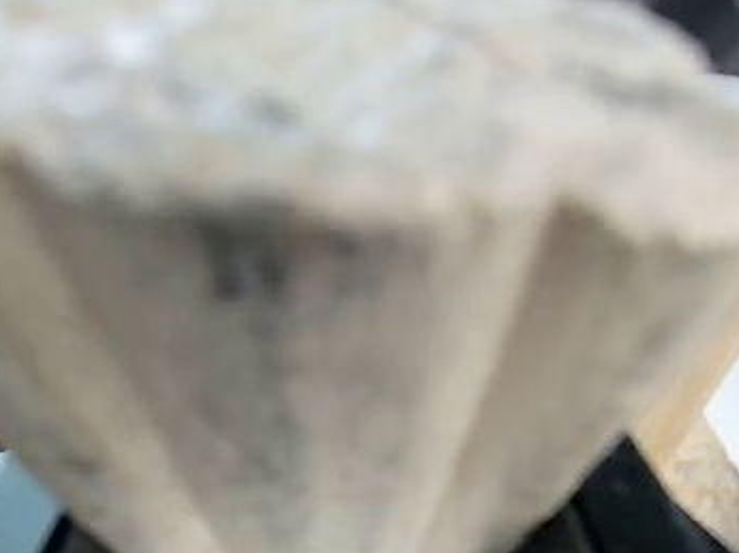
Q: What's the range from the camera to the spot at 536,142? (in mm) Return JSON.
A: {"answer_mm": 44}
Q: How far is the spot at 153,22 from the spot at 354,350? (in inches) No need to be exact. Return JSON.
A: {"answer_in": 1}
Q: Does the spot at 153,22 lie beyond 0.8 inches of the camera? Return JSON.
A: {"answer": true}
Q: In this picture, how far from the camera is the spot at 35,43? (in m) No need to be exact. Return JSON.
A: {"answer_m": 0.04}
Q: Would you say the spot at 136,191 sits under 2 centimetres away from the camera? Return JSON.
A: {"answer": false}
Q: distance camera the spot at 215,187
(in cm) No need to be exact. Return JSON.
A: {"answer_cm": 4}
